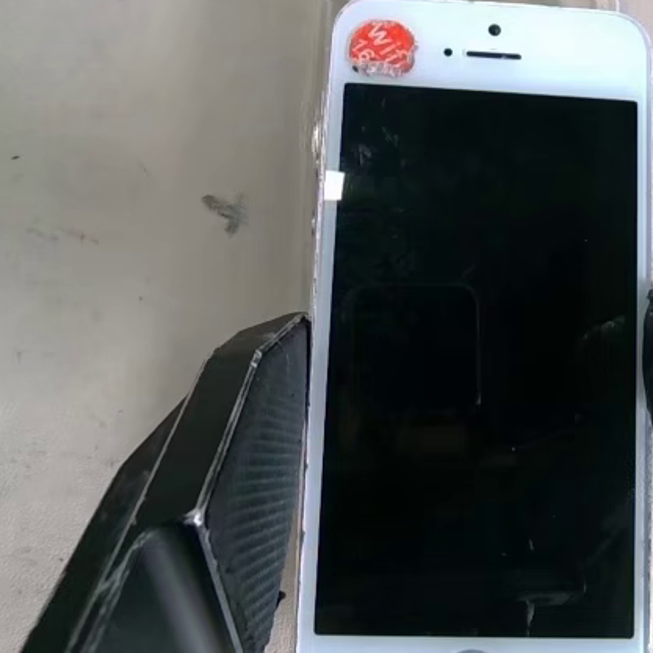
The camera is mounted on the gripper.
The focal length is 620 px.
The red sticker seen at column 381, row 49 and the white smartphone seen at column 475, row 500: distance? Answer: Approximately 7.5 centimeters
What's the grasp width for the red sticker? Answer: Approximately 1.1 centimeters
